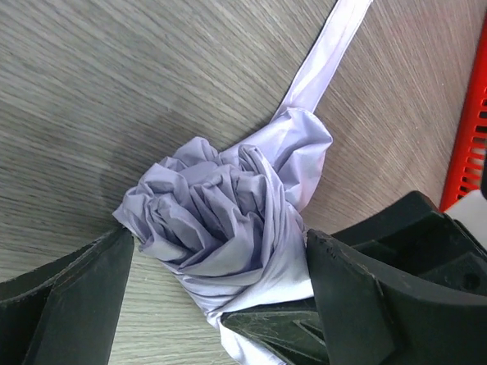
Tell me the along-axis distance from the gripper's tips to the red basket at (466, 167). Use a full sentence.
Along the tool axis, the red basket at (466, 167) sits beyond the tool tip by 21.8 centimeters.
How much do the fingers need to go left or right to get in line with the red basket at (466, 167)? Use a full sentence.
The side-to-side move that centers the gripper on the red basket at (466, 167) is 32.5 centimeters right.
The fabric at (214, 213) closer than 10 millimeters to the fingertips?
nope
